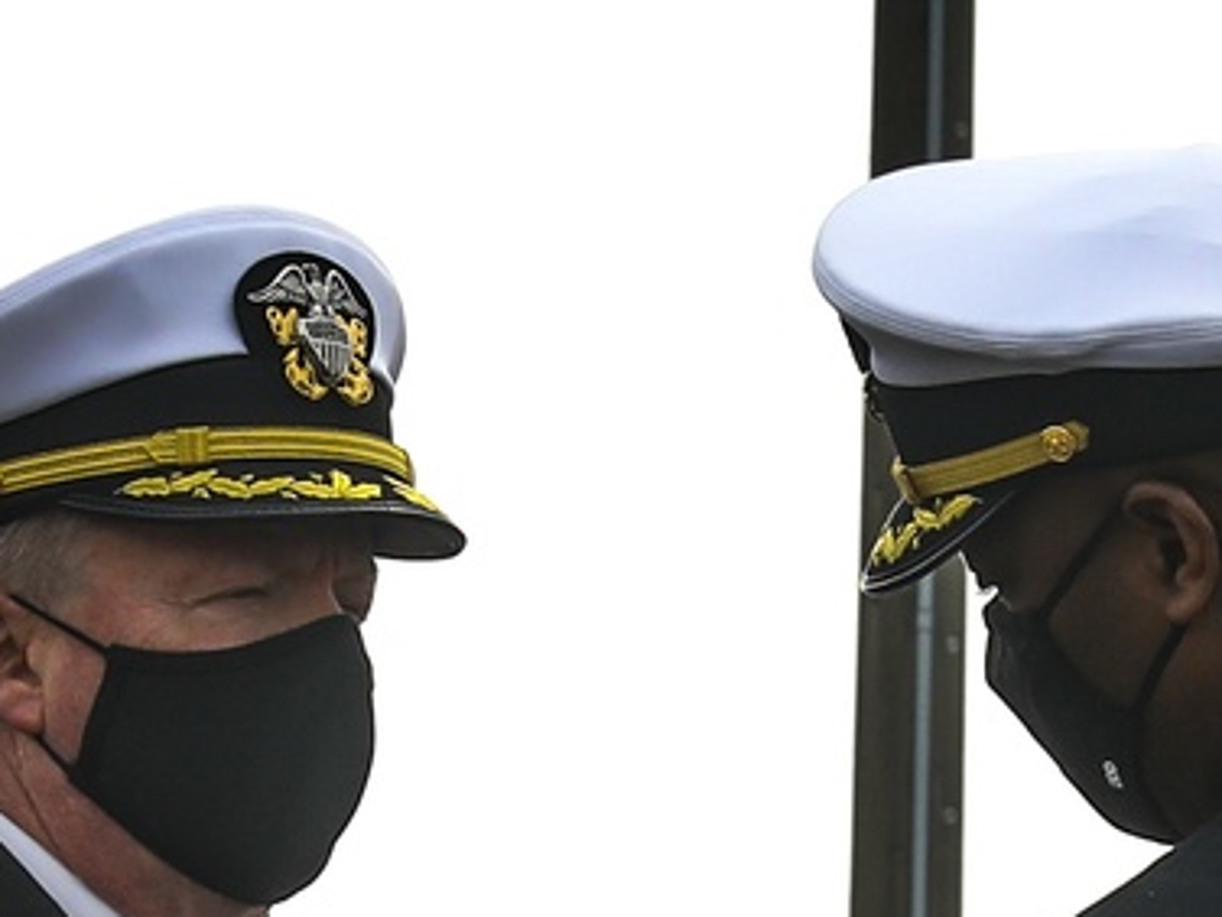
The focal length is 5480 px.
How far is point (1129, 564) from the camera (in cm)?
181.5
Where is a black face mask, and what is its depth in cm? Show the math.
Location: (232, 752)
Edge pixels: (34, 739), (375, 756)
Span in pixels = sqrt((375 - 34)**2 + (756 - 739)**2) = 341 px
Physical span ~ 13.2 cm
Distance from the camera = focal length * physical span / span in pixels = 5480 * 13.2 / 341 = 212.1 cm
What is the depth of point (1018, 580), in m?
1.832
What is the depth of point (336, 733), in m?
2.128
